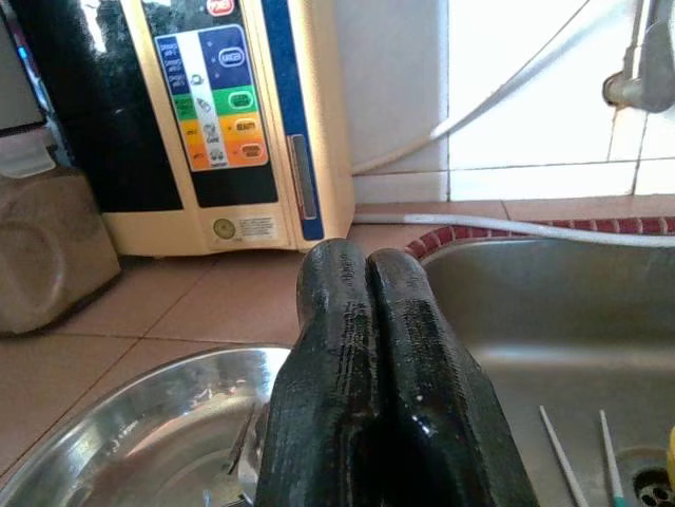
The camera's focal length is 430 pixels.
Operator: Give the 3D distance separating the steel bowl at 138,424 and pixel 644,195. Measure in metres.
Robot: ~0.512 m
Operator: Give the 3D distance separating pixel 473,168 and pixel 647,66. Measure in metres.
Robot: ~0.177 m
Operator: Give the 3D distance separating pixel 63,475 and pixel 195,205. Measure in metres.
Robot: ~0.227 m
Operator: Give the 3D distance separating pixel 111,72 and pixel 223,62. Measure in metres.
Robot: ~0.093 m
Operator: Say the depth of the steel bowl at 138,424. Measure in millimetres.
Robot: 213 mm.
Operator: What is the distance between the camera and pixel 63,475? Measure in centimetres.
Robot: 18.5 cm.
